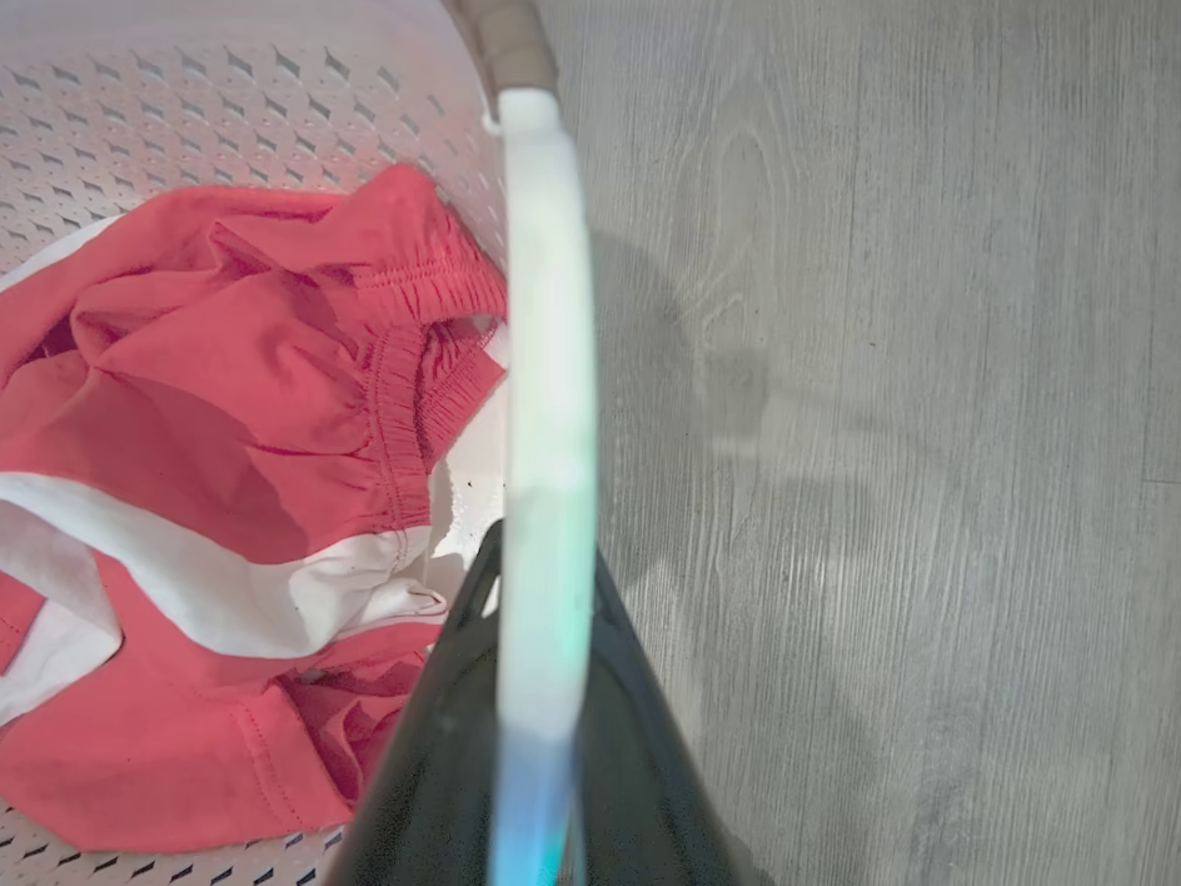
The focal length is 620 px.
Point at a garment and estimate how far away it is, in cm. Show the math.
Position in the image: (235, 368)
Endpoints: (172, 193), (240, 838)
Span in pixels = √((240 - 172)² + (838 - 193)²) = 649 px
Actual span ≈ 18.1 cm
Distance from the camera = focal length · actual span / span in pixels = 620 · 18.1 / 649 = 17.3 cm
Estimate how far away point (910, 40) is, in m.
0.390
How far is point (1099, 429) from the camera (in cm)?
35.7
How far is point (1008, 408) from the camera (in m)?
0.367
